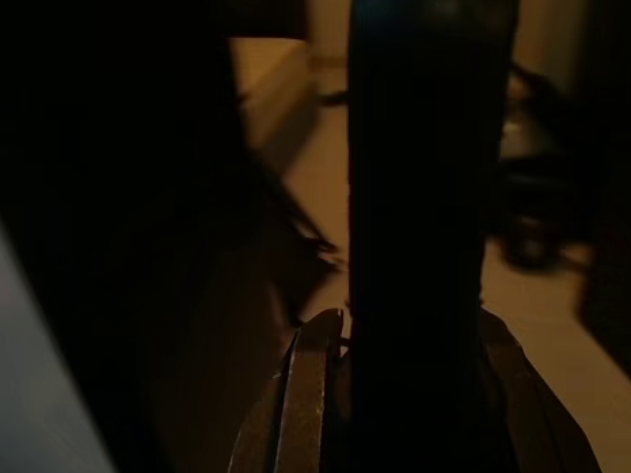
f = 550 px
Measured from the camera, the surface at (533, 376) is 3.1 in away.
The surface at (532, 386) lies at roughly 3.0 in from the camera.
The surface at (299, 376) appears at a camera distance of 3.1 in.
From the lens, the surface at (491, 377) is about 3.0 in away.
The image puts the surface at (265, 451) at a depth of 2.8 in.
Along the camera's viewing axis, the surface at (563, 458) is 2.7 in out.
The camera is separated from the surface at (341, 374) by 3.0 in.
